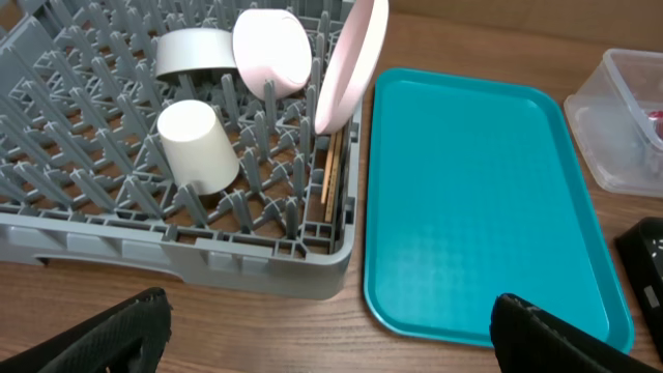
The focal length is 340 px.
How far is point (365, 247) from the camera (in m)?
0.405
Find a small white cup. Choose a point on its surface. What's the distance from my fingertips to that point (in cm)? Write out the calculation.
Where the fingertips would meet: pixel (329, 306), depth ≈ 9.5 cm
Small white cup: pixel (201, 155), depth ≈ 34.1 cm
Ahead = object depth − fingertip depth = 34.1 − 9.5 = 24.6 cm
Right of the fingertips ≈ -13.3 cm
Down from the fingertips ≈ -6.6 cm
Distance = √(ahead² + right² + down²) = √(24.6² + (-13.3)² + (-6.6)²) = 28.7 cm
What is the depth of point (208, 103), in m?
0.476
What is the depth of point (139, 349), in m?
0.081
